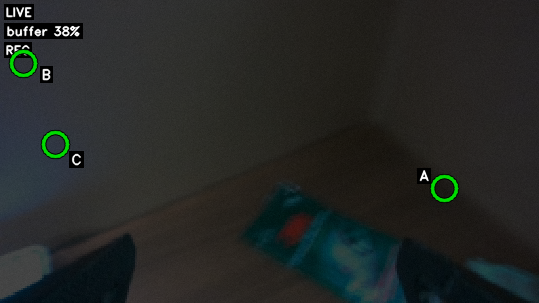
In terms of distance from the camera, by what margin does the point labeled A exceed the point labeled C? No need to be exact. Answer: 15 centimeters
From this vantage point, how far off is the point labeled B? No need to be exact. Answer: 30 centimeters
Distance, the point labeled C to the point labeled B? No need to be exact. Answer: 12 centimeters
